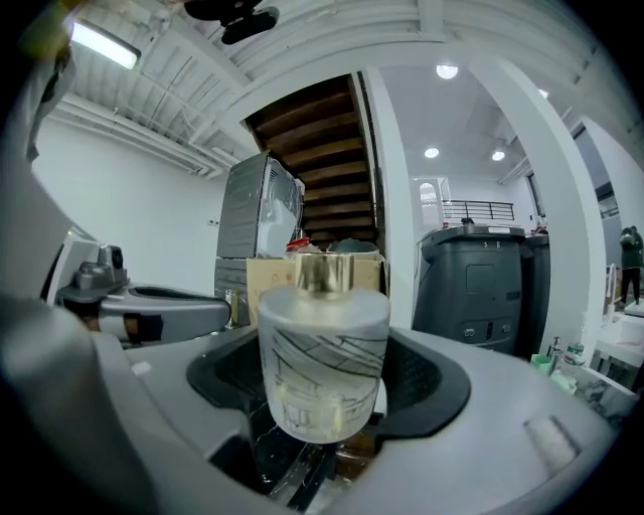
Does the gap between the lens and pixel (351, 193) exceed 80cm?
yes
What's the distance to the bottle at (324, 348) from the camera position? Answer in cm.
4.8cm
